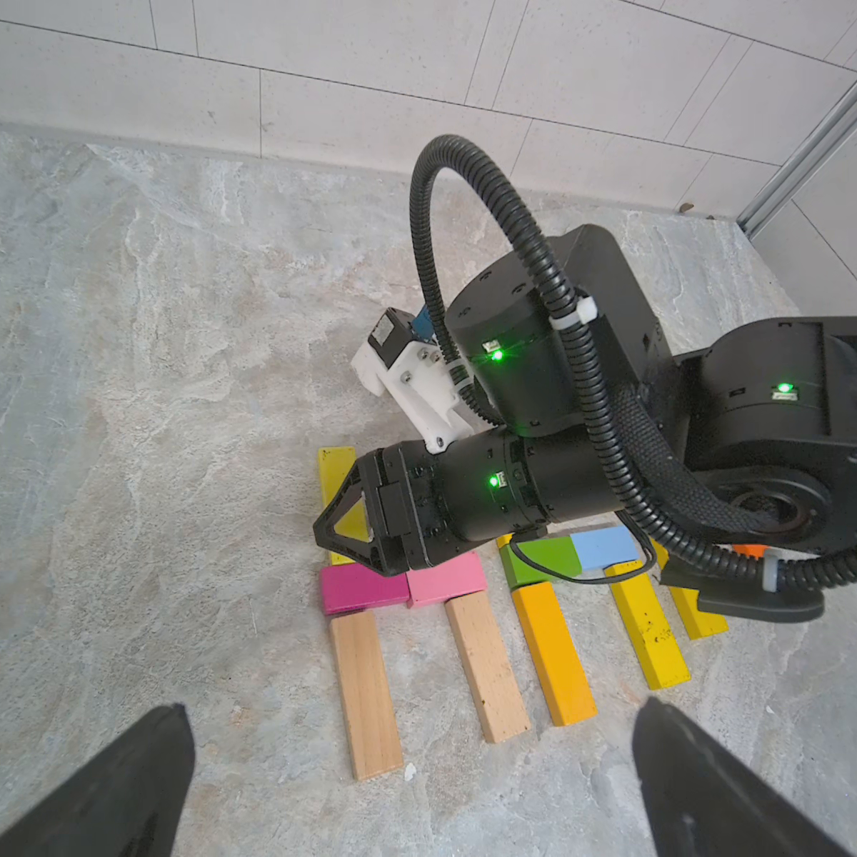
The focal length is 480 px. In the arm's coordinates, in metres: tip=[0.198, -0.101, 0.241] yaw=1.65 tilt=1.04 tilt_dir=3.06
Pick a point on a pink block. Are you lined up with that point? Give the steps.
Pink block: pixel (456, 578)
Spot straight below the gripper: (312, 748)
Offset right in the image: about 0.092 m
Offset up in the image: about 0.100 m
Image right, in the arm's axes = (cos(yaw), sin(yaw)) = (cos(1.65), sin(1.65)) = (-0.079, 0.997)
Image up, in the arm's axes = (-sin(yaw), cos(yaw)) = (-0.997, -0.079)
Move = offset right * image right + offset up * image up = 0.092 * (-0.079, 0.997) + 0.100 * (-0.997, -0.079) = (-0.107, 0.084) m
Goal = tip + move = (0.198, -0.101) + (-0.107, 0.084) = (0.091, -0.017) m
Distance to move = sqrt((-0.107)^2 + 0.084^2) = 0.136 m
Lined up (within 0.02 m)? 0.136 >= 0.02, so no
